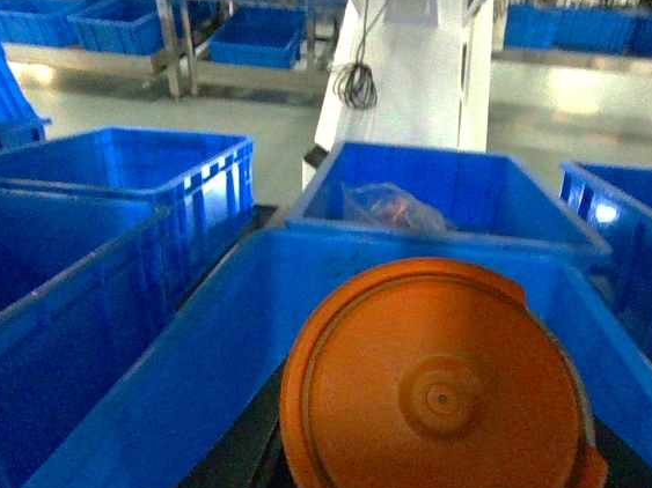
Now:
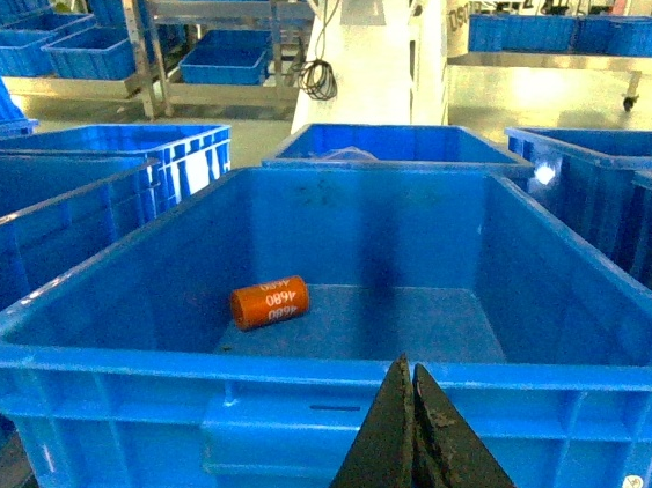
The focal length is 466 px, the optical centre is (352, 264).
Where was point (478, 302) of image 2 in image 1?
hidden
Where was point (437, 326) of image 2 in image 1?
hidden
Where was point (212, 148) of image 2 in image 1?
[234, 166]
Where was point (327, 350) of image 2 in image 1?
hidden
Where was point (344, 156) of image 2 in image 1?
[381, 198]
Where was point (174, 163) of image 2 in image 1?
[188, 196]
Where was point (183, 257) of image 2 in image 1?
[181, 389]
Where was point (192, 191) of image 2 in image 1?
[208, 224]
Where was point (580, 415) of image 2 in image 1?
out of view
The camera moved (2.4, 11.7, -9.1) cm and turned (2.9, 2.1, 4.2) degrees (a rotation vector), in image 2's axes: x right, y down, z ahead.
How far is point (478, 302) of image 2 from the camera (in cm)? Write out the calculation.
Same point in image 1: hidden, so can't triangulate
Depth ≈ 58.3 cm
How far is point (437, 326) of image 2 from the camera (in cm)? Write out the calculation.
Same point in image 1: hidden, so can't triangulate
Depth ≈ 53.8 cm
